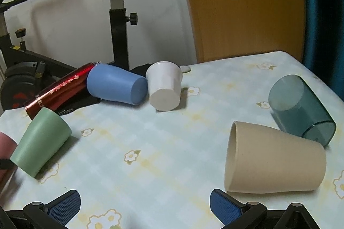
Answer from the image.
Give me the range from the camera to the flowered tablecloth near [154, 139]. Round it. Reply in plain English. -> I'd say 0.28 m.
Please work out how wide the white cup near [165, 86] is. Round it. Reply in plain English. -> Approximately 0.05 m.
please estimate depth for the white cup near [165, 86]
Round it. Reply in plain English. -> That's 0.29 m.
